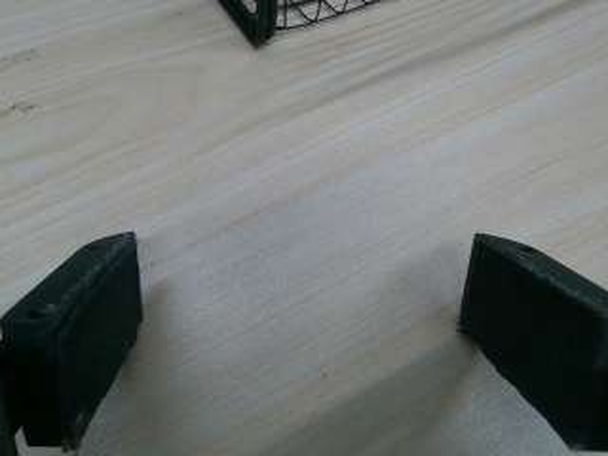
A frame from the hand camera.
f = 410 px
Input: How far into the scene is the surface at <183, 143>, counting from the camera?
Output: About 6.6 inches.
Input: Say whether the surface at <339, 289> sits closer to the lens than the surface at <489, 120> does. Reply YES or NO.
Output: YES.
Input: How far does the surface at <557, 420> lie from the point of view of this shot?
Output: About 3.4 inches.
